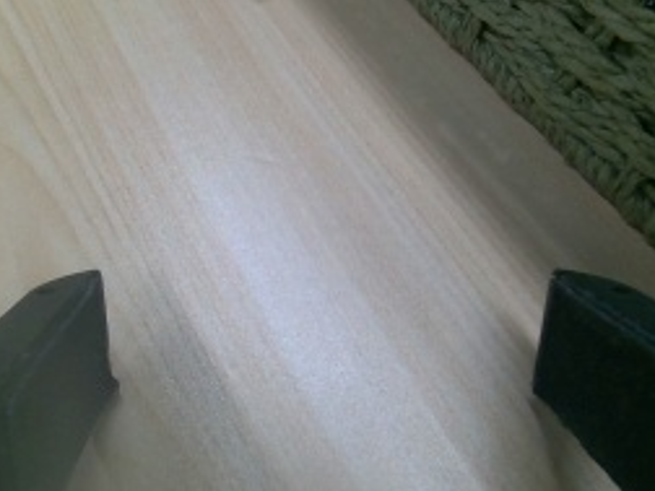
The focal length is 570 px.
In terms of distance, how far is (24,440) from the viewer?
0.194ft

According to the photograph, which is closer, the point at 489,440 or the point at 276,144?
the point at 489,440

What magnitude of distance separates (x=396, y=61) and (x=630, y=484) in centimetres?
10.8

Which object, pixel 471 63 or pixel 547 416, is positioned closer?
pixel 547 416

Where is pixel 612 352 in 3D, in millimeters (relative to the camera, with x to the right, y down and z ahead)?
(36, 14, 75)

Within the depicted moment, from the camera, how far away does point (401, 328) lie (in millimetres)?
108

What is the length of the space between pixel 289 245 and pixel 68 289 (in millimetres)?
49

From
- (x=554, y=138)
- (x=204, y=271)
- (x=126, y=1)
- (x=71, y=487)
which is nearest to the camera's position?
(x=71, y=487)

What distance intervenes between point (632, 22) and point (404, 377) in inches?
2.94

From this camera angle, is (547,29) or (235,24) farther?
(235,24)

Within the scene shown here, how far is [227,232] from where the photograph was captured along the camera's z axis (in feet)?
0.38

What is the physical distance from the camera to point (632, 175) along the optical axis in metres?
0.12

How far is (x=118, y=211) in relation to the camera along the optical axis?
118 millimetres

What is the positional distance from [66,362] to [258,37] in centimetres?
10.7

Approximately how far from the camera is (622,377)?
74 mm

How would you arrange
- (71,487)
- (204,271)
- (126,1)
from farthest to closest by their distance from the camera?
1. (126,1)
2. (204,271)
3. (71,487)

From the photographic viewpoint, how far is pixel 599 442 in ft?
0.26

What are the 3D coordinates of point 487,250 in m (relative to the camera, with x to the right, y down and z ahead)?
(0.032, 0.001, 0.119)

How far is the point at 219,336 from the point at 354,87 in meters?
0.07

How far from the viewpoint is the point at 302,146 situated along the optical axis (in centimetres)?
13.0

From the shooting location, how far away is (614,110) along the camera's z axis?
0.381 feet

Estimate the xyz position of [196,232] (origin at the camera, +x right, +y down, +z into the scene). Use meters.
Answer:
(-0.028, -0.003, 0.116)
